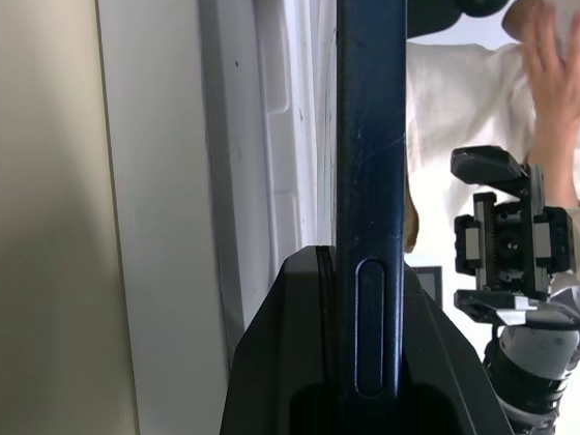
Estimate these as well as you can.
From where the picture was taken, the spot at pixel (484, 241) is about 24cm away.
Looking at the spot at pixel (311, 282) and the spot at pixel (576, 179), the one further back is the spot at pixel (576, 179).
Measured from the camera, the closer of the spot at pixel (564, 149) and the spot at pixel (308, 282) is the spot at pixel (308, 282).
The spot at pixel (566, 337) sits 28cm from the camera.
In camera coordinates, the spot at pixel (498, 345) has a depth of 32cm.
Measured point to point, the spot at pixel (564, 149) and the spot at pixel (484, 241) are 45cm apart.
